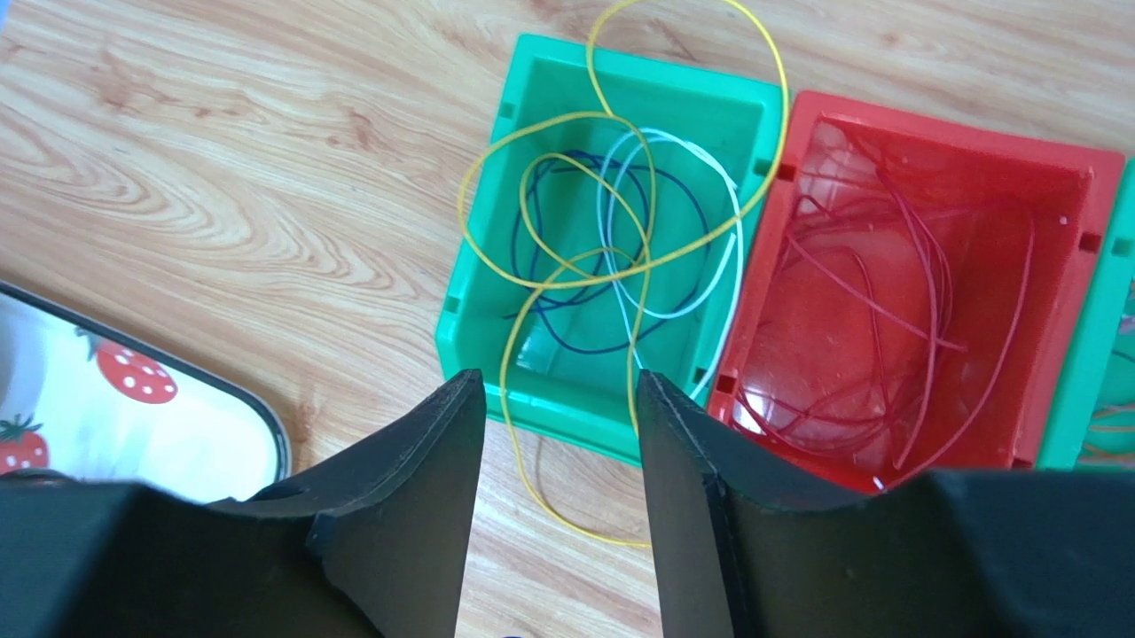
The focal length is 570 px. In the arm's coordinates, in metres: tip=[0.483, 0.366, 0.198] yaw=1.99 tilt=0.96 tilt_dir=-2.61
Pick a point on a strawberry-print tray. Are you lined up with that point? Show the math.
Strawberry-print tray: pixel (116, 415)
Going straight down, the gripper lands at: (611, 369)
Gap right in the image ≈ -0.325 m
Gap up in the image ≈ -0.031 m
Image right, in the arm's axes = (cos(yaw), sin(yaw)) = (cos(1.99), sin(1.99)) = (-0.407, 0.913)
Image up, in the arm's axes = (-sin(yaw), cos(yaw)) = (-0.913, -0.407)
Move = gap right × image right + gap up × image up = -0.325 × (-0.407, 0.913) + (-0.031) × (-0.913, -0.407) = (0.161, -0.284) m
Goal = tip + move = (0.483, 0.366) + (0.161, -0.284) = (0.644, 0.082) m
Distance to move = √(0.161² + (-0.284)²) = 0.326 m
Lined up (within 0.02 m)? 0.326 ≥ 0.02, so no
